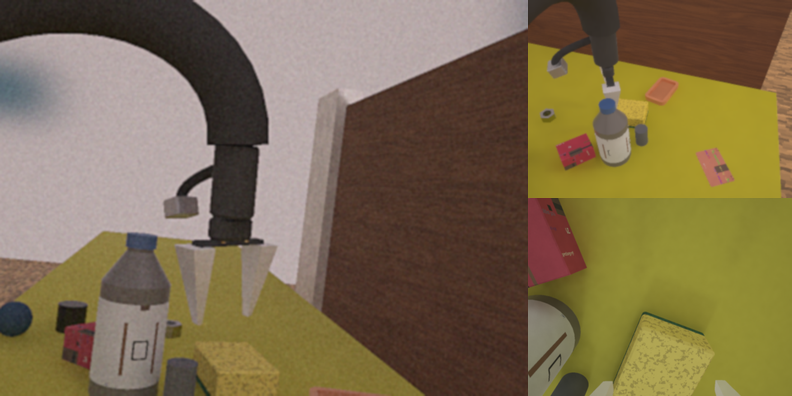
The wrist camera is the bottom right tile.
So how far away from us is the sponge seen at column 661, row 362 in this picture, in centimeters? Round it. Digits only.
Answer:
15
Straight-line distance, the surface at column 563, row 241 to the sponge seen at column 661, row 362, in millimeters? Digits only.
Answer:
117
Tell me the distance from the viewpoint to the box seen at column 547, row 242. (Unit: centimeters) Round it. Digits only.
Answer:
12
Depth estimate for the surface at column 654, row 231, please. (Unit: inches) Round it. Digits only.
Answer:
6
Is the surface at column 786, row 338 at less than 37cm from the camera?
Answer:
Yes
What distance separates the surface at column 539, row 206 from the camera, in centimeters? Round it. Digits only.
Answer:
12
